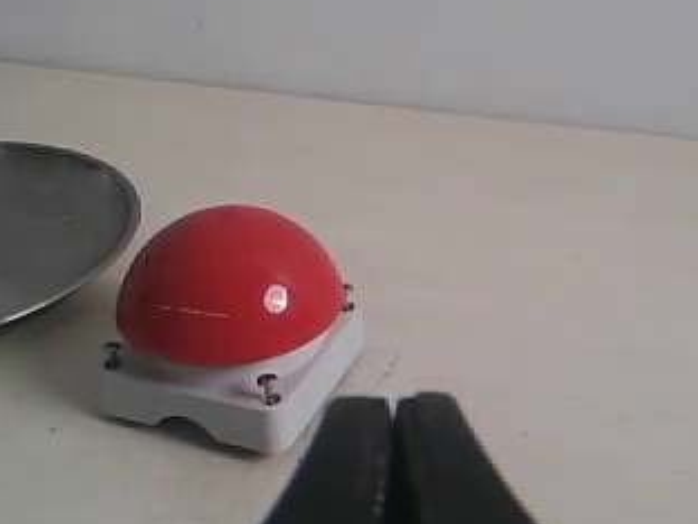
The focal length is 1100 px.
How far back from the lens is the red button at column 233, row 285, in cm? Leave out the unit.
42.0

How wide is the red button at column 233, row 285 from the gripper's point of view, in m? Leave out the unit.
0.088

